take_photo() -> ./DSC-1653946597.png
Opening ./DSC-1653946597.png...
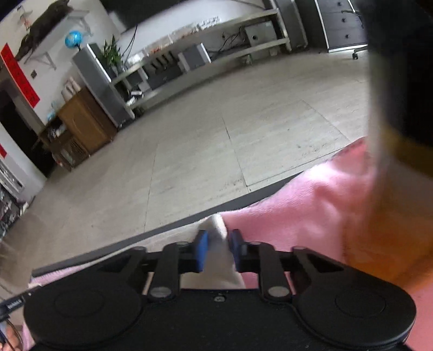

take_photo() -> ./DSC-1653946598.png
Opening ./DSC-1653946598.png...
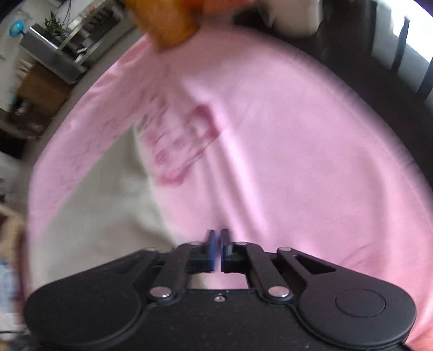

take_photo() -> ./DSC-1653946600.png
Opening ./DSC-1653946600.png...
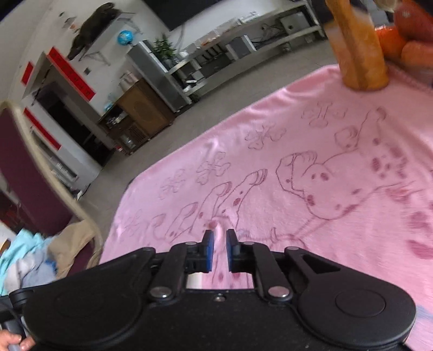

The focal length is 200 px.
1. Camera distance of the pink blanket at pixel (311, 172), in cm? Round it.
approximately 22cm
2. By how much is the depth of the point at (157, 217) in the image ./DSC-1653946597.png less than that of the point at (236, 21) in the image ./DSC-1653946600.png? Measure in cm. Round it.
73cm
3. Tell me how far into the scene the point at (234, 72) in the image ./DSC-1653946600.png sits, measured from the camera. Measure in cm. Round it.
approximately 194cm
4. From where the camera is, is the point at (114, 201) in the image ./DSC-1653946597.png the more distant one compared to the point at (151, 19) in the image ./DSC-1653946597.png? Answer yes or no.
no
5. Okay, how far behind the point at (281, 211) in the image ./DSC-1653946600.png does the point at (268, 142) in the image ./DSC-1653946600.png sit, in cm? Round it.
approximately 9cm
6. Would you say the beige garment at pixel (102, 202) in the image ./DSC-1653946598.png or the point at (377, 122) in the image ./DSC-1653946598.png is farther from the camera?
the beige garment at pixel (102, 202) in the image ./DSC-1653946598.png
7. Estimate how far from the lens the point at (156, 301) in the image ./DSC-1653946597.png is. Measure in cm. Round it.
approximately 5cm
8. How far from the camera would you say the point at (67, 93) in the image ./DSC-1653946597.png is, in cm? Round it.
approximately 138cm
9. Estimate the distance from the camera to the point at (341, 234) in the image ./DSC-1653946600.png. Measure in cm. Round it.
approximately 16cm
